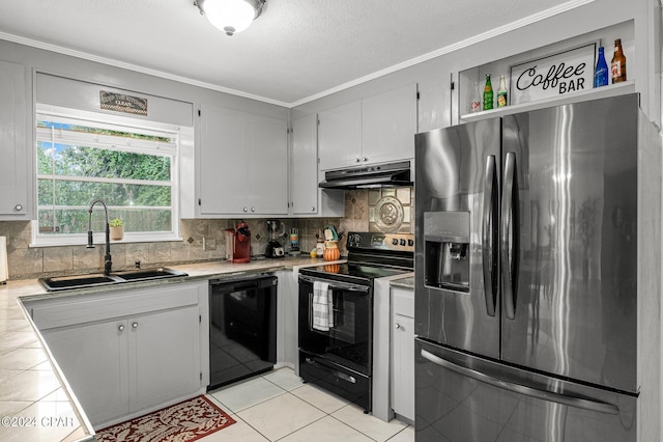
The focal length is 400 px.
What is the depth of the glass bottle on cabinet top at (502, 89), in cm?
242.8
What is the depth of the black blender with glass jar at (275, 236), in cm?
392.7
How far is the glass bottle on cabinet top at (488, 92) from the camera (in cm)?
245.7
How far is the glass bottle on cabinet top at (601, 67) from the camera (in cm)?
199.8
